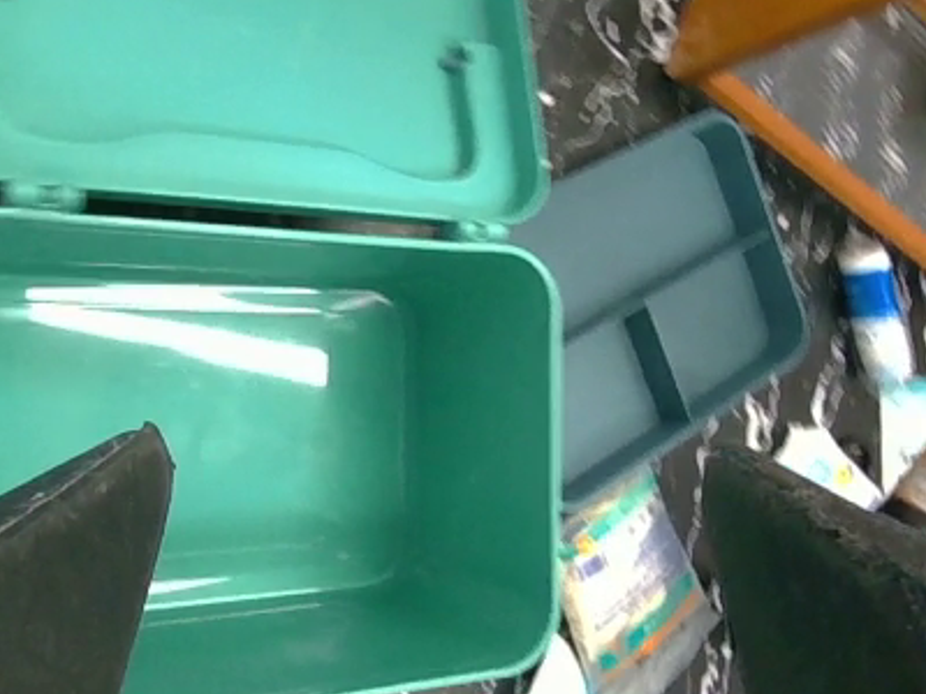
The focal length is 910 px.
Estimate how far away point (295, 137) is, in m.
0.331
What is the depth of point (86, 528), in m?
0.115
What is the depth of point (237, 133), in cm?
32.0
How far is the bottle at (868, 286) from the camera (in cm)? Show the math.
True span ≈ 10.6 cm
Opposite edges: (853, 227), (894, 384)
Span in the image = √((894 - 853)² + (384 - 227)²) = 162 px
Depth = focal length · true span / span in the image = 910 · 10.6 / 162 = 59.5 cm
